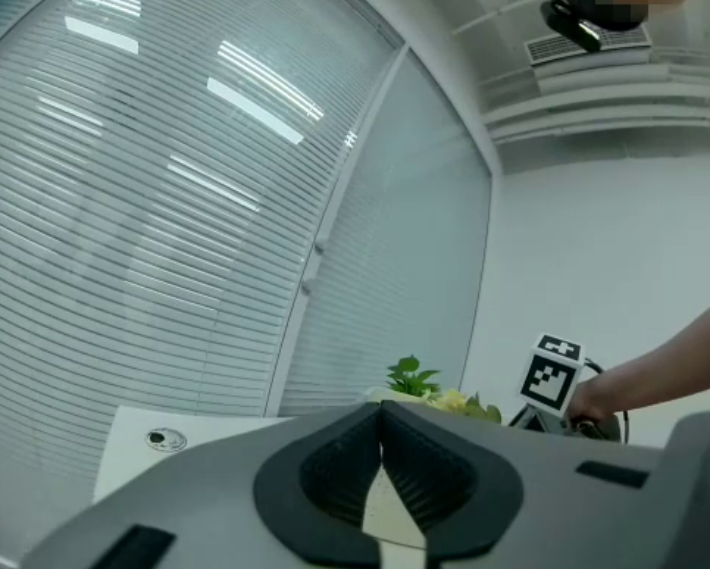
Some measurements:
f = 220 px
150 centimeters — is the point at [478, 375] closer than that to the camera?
Yep
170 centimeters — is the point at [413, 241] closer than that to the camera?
Yep
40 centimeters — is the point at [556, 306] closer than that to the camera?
Nope
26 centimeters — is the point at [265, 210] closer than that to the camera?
Nope
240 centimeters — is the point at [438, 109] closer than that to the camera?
Yep
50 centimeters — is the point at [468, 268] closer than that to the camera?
Nope
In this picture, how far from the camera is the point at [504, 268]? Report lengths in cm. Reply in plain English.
Looks like 125.8 centimeters.
